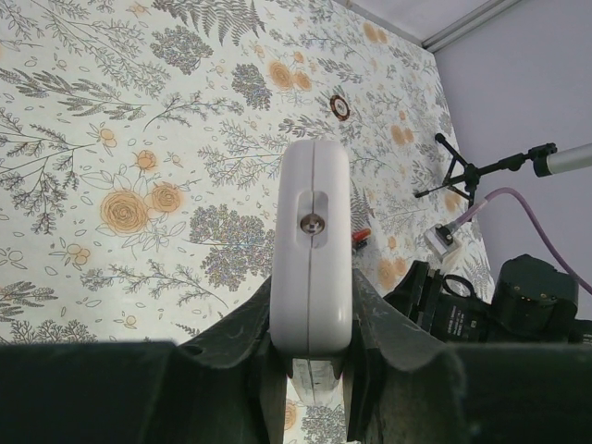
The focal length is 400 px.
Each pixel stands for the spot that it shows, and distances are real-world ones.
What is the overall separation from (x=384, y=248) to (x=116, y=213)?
1.227 ft

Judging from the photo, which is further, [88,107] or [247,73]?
[247,73]

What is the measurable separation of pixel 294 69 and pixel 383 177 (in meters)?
0.214

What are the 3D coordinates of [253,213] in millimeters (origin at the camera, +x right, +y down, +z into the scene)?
(-46, -10, 448)

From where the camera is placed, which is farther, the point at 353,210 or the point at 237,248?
the point at 353,210

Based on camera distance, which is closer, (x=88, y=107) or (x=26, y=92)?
(x=26, y=92)

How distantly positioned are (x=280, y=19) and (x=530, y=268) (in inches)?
18.04

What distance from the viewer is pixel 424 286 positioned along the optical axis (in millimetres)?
418

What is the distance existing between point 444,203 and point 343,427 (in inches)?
18.49

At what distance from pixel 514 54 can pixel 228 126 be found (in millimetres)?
674

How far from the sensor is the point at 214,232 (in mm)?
408

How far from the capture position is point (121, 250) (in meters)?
0.347

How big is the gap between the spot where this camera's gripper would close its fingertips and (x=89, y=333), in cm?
24.5

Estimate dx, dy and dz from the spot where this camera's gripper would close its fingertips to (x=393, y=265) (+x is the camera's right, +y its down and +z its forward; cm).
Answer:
(13.9, 4.6, 44.5)

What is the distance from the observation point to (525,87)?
0.780 metres

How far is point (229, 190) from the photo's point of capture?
0.435 metres

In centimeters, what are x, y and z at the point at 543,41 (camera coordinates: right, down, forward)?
(49.2, -36.0, 75.2)

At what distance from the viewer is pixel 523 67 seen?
0.782 metres

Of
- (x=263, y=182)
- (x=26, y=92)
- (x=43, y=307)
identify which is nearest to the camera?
(x=43, y=307)

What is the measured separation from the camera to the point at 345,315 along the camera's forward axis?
85 mm

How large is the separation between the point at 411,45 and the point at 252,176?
0.571 metres

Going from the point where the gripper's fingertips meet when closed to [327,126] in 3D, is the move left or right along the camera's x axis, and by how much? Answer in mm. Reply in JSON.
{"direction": "right", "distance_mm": 37}

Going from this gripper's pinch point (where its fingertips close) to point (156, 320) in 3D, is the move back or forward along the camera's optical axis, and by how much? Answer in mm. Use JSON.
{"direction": "forward", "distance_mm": 201}

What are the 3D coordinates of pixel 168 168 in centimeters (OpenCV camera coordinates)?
(-12.2, -5.1, 39.4)

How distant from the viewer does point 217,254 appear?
15.93 inches

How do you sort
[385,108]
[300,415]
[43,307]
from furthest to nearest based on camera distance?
[385,108], [300,415], [43,307]

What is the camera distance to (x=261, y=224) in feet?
1.478
